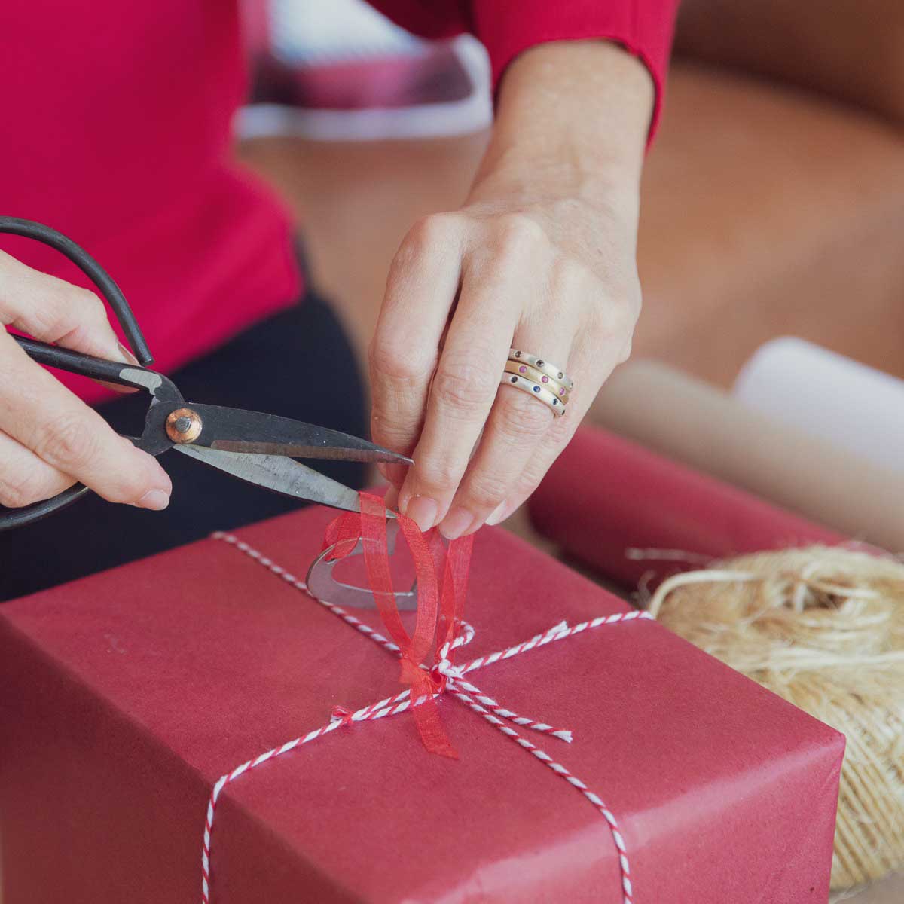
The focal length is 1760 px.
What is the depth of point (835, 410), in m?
0.807
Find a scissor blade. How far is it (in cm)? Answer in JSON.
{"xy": [282, 437], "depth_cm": 56.5}
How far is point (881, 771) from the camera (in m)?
0.590
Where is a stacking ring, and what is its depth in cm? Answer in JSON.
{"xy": [542, 367], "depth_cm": 55.8}
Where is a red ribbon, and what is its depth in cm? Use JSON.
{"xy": [430, 601], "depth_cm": 56.5}
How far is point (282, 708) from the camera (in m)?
0.549
